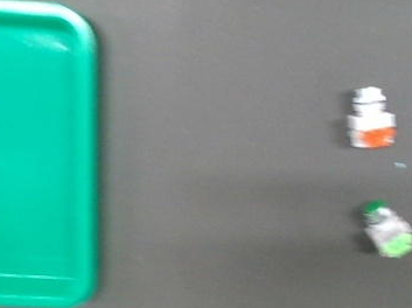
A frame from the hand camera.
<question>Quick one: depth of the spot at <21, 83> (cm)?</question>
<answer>49.1 cm</answer>
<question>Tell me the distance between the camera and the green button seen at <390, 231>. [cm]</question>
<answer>50.1 cm</answer>
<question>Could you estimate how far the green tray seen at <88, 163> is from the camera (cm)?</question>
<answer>48.2 cm</answer>
